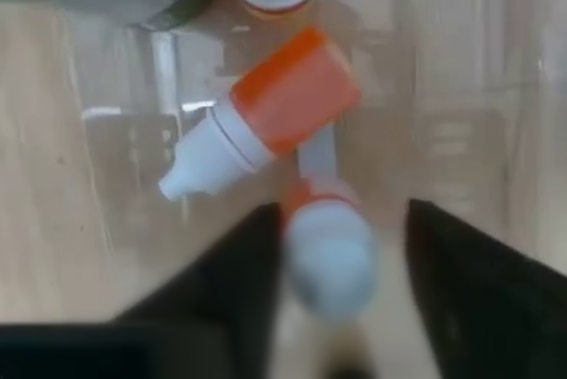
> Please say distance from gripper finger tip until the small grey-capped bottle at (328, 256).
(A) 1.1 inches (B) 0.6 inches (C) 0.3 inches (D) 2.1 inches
A
